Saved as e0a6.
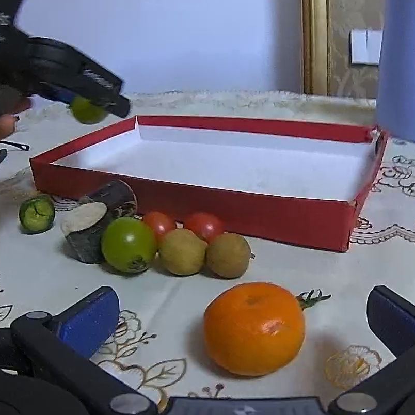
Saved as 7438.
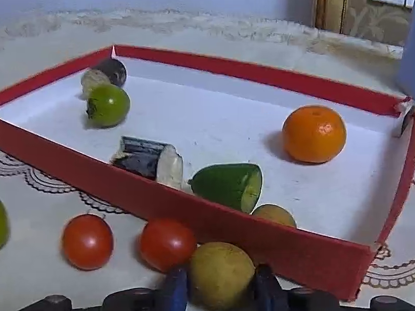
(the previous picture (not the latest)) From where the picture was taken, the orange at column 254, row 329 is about 15 cm away.
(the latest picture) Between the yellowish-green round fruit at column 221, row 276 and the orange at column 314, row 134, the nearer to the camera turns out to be the yellowish-green round fruit.
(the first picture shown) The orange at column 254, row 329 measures 4 cm across.
